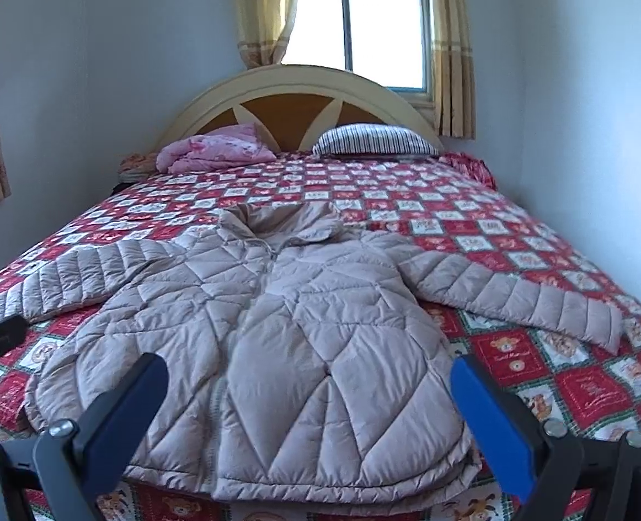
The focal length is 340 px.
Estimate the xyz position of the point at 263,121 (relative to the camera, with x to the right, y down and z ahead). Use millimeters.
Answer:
(-327, -815, 1846)

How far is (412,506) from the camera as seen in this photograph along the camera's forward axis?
195mm

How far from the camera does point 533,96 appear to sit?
5.265ft

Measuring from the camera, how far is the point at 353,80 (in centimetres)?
173.0

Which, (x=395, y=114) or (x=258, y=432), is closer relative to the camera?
(x=258, y=432)

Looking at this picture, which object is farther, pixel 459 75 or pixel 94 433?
pixel 459 75

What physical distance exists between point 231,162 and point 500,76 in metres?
1.729

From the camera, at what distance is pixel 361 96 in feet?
5.803

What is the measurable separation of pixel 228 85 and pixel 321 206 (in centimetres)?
149.3

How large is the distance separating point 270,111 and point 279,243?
1.460 meters

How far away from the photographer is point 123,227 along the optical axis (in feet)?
2.703

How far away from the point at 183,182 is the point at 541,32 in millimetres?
2128

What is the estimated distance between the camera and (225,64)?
5.735ft

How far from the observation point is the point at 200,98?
178.9 centimetres

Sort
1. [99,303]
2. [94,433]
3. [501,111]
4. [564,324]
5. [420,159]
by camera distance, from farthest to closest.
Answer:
[501,111]
[420,159]
[99,303]
[564,324]
[94,433]

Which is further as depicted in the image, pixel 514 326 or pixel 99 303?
pixel 99 303

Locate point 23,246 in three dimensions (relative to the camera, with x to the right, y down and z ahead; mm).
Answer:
(-1597, -73, 1299)

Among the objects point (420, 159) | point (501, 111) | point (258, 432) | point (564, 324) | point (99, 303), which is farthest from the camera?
point (501, 111)

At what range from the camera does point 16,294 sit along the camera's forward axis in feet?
1.397

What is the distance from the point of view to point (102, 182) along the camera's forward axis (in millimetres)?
2012

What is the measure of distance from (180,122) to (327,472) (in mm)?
2112

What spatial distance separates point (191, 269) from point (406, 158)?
52.50 inches

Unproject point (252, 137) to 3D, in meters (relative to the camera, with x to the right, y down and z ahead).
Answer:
(-0.357, -0.655, 1.683)
